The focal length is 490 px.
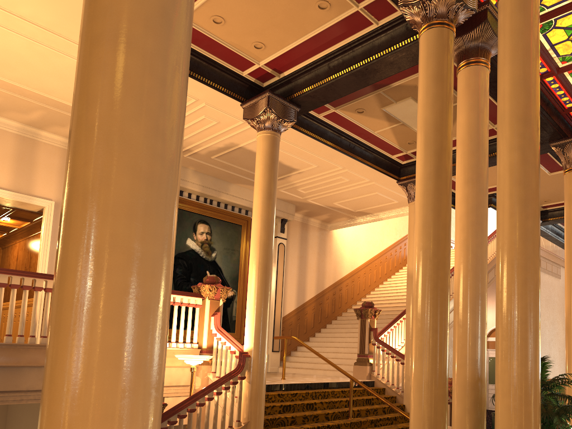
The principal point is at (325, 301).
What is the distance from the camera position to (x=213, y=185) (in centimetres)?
1193

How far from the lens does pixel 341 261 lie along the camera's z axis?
1639 centimetres

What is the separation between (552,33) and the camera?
6121mm

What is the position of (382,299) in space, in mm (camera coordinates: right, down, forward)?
(1991, -65, 16489)

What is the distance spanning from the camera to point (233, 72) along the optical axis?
7.18 m

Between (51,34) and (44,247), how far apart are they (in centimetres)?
432

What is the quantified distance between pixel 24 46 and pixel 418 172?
615cm

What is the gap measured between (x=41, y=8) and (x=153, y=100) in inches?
251

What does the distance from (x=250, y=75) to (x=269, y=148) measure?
1.14 metres

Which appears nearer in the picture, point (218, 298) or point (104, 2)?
point (104, 2)

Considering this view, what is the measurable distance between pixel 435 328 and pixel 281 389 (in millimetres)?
4805

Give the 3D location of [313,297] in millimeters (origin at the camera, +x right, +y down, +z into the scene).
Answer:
(-336, -113, 15316)

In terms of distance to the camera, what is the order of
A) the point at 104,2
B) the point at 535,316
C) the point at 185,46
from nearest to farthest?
the point at 104,2 < the point at 185,46 < the point at 535,316

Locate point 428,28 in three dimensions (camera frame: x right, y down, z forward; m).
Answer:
(1.00, -2.71, 4.83)

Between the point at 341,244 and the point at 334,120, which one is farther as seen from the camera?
the point at 341,244

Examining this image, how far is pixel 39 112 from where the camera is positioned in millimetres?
8908

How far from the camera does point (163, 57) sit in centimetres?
155

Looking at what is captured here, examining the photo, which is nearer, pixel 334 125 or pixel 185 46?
pixel 185 46

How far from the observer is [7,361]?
5804 millimetres

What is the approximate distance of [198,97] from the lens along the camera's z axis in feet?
26.9

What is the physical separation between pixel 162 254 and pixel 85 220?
0.24 meters

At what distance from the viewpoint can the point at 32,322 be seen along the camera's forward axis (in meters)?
6.06

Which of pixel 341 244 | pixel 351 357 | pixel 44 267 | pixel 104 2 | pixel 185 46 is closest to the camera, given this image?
pixel 104 2
